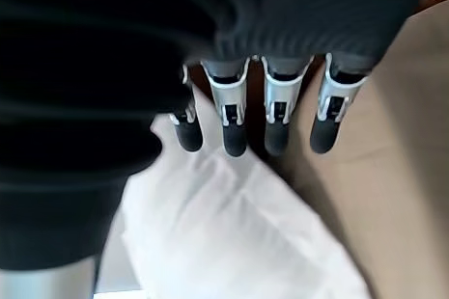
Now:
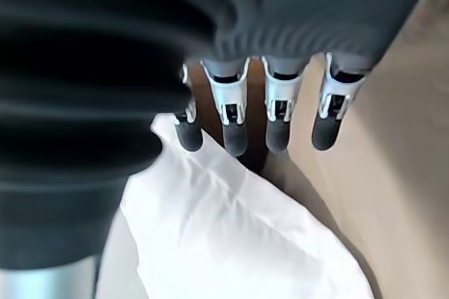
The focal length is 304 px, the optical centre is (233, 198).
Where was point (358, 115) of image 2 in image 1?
[392, 126]
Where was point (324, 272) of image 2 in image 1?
[325, 284]
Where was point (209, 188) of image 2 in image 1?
[213, 175]
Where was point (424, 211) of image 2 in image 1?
out of view
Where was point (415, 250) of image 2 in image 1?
[432, 289]
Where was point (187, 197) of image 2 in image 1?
[188, 181]
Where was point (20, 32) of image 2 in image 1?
on the gripper
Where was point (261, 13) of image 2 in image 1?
on the gripper
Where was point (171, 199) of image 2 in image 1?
[170, 180]
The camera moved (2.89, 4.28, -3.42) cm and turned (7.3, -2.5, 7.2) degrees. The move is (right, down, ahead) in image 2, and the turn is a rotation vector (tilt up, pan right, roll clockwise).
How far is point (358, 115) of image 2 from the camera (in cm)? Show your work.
Same point in image 1: (392, 126)
Lens distortion: small
Corrected for the turn = (392, 126) rotated by (-7.3, 2.5, -7.2) degrees = (397, 145)
Disparity in x = 397 - 358 = 39 px
Pixels from centre = 397 - 233 = 164 px
Depth = (focal length · move right - pixels from centre · move ahead) / disparity = (304 · 2.89 - 164 · (-3.42)) / 39 = (878.56 - (-560.88)) / 39 = 1439.44 / 39 = 36.9 cm
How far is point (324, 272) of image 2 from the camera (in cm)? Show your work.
Same point in image 1: (325, 284)
Lens distortion: small
Corrected for the turn = (325, 284) rotated by (-7.3, 2.5, -7.2) degrees = (357, 315)
Disparity in y = 315 - 272 = 43 px
Pixels from centre = 315 - 198 = 117 px
Depth = (focal length · move down - pixels from centre · move ahead) / disparity = (304 · 4.28 - 117 · (-3.42)) / 43 = (1301.12 - (-400.14)) / 43 = 1701.26 / 43 = 39.6 cm
